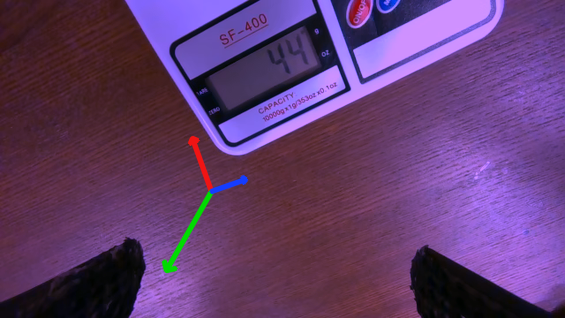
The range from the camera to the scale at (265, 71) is 135 millimeters.
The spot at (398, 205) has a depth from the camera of 179 millimeters.
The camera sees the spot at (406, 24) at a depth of 131 millimeters.
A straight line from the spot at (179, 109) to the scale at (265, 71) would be 56 millimeters long.
